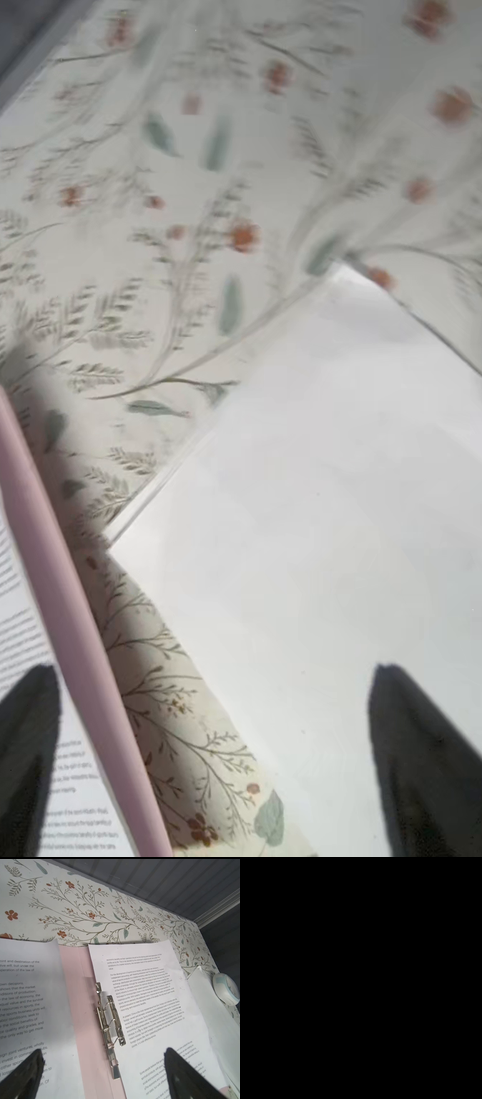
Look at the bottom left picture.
distance from camera to the metal clip seen at 112,1024 = 21 cm
the metal clip seen at 112,1024 L/R = right
